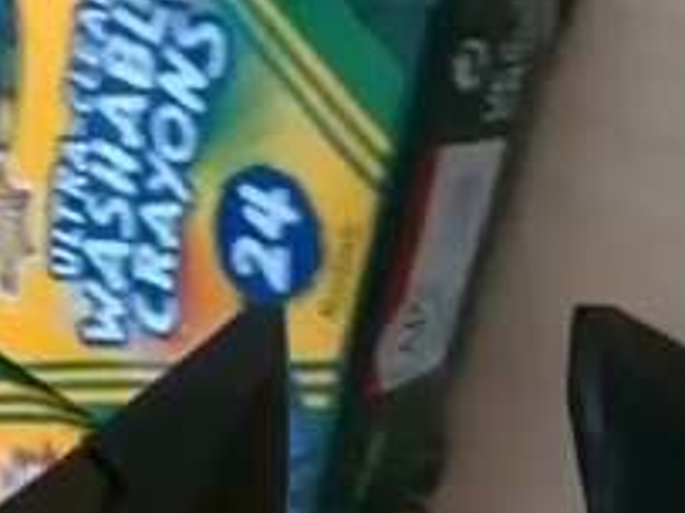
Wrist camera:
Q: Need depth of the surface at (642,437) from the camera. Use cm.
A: It's about 8.8 cm away.
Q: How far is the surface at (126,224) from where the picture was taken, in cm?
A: Looks like 13.7 cm.
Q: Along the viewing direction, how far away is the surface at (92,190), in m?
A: Close to 0.140 m.
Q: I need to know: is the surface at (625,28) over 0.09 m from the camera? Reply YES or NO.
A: YES.
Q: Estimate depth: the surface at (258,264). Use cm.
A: Maybe 12.5 cm.
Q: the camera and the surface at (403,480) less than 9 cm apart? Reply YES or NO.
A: NO.
